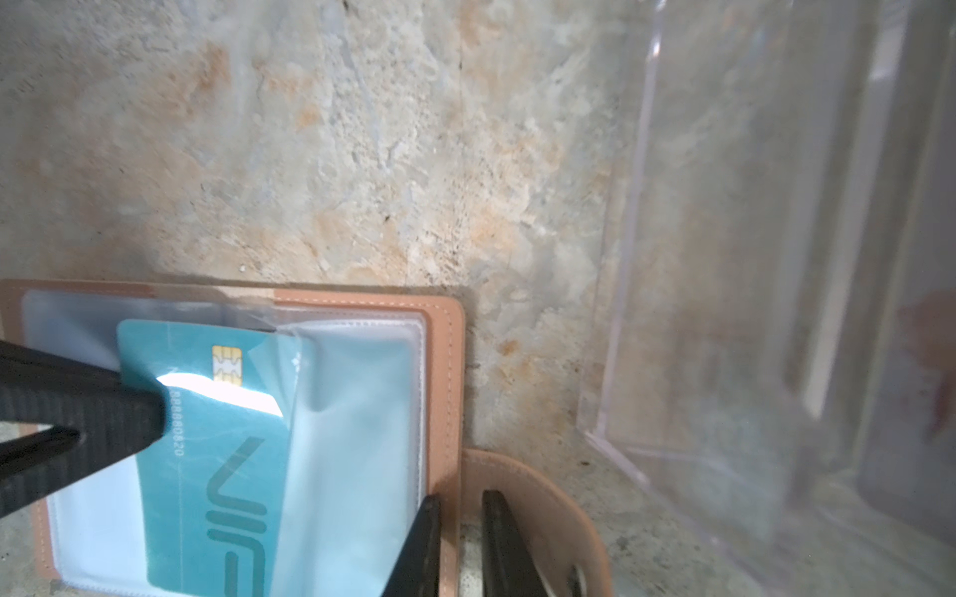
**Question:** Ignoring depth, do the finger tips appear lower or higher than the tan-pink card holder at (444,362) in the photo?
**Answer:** lower

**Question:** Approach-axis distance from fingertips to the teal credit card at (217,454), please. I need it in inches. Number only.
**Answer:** 0.5

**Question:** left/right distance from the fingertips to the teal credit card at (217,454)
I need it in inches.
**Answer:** left 3.0

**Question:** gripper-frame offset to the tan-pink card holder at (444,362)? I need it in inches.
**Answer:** left 0.2, up 1.4 and forward 0.6

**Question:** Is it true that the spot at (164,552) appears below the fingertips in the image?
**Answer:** yes

